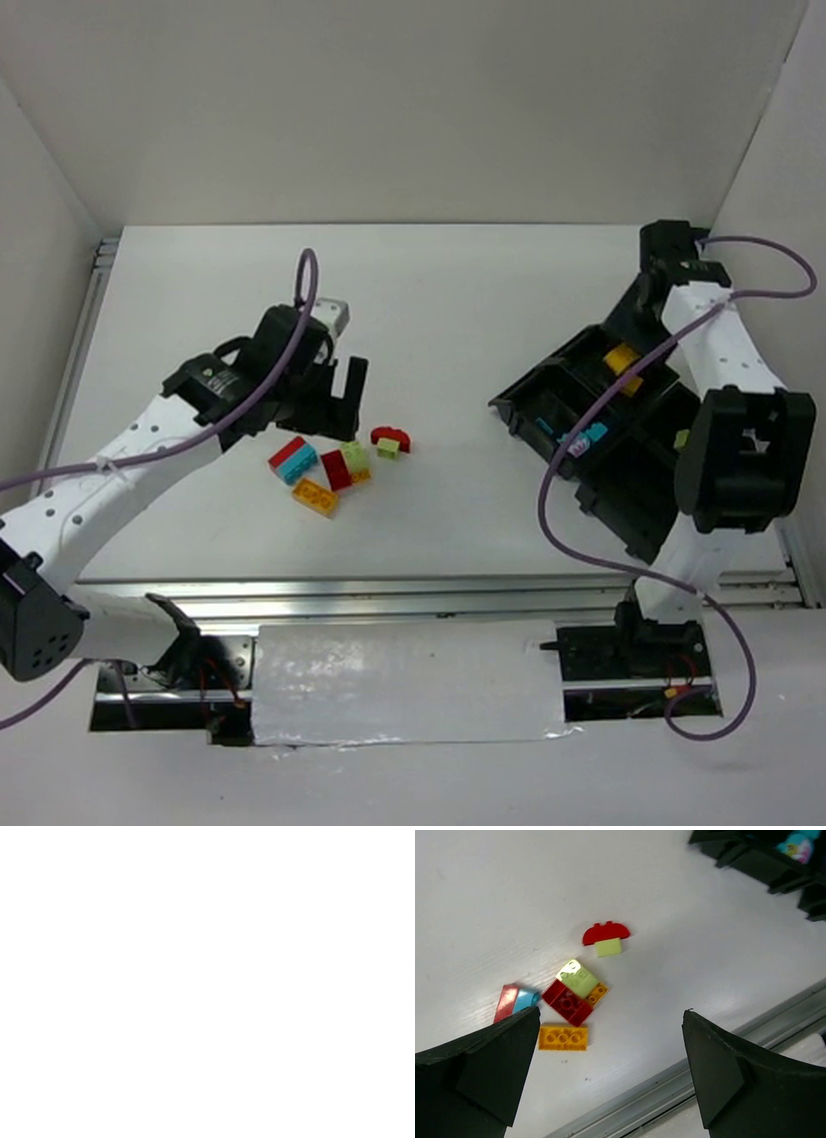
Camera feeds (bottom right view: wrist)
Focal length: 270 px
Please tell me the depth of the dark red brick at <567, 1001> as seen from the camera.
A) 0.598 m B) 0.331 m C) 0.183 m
B) 0.331 m
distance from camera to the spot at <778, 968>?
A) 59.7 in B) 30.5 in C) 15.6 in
C) 15.6 in
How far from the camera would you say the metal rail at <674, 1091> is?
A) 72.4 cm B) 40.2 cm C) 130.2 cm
B) 40.2 cm
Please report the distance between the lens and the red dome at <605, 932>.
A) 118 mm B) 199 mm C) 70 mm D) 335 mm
D) 335 mm
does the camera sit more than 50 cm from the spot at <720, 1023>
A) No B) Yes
A) No
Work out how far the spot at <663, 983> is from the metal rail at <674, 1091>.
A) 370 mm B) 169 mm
B) 169 mm
